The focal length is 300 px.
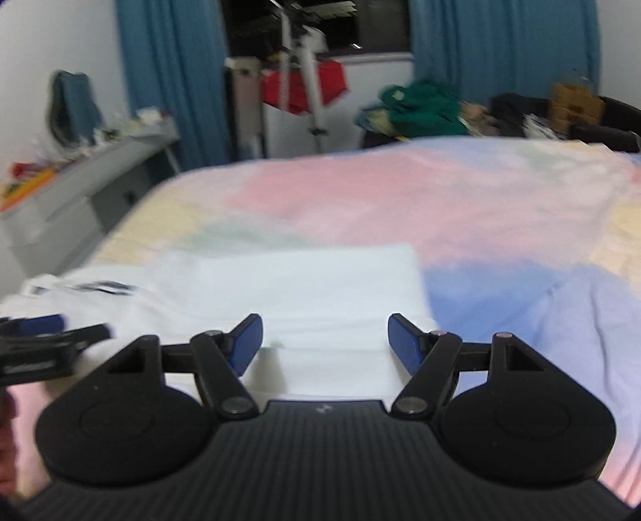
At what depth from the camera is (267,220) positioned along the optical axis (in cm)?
43.4

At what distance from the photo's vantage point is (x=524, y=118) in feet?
3.169

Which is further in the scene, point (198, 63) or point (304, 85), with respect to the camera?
point (198, 63)

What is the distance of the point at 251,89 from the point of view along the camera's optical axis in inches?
44.48

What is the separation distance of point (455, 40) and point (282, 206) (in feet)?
4.785

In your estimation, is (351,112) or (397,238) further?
(351,112)

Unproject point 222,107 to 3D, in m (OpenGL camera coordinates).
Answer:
(-0.688, 0.962, -1.713)

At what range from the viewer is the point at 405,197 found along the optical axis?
1.346 ft

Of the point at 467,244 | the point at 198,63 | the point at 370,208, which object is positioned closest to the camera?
the point at 467,244

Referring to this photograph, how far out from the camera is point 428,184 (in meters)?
0.424

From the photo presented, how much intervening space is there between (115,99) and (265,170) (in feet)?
6.593

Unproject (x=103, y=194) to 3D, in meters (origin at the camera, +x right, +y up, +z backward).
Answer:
(-1.533, 0.408, -1.596)

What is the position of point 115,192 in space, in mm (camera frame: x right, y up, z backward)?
(-1516, 435, -1716)

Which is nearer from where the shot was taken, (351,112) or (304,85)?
(304,85)

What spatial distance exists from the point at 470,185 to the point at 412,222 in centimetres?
12.9

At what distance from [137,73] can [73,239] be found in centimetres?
140.0

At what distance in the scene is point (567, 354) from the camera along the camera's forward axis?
0.178m

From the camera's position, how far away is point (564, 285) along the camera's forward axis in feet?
0.767

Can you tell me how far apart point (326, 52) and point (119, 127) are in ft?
4.747

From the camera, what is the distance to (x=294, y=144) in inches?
68.03

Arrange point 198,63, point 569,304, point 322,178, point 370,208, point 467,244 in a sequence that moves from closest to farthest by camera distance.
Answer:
1. point 569,304
2. point 467,244
3. point 370,208
4. point 322,178
5. point 198,63

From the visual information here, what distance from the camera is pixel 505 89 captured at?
1.249 m

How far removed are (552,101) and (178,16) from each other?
2.350 metres
